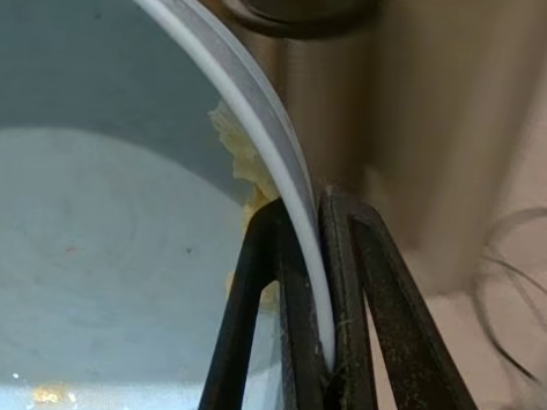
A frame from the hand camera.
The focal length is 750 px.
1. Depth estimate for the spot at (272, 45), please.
Roughly 33.7 in from the viewpoint.
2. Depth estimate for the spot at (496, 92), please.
Roughly 31.3 in from the viewpoint.
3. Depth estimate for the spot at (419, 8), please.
Roughly 36.7 in from the viewpoint.
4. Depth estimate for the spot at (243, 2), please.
Roughly 34.7 in from the viewpoint.
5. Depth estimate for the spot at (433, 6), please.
Roughly 35.3 in from the viewpoint.
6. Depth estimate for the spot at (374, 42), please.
Roughly 34.2 in from the viewpoint.
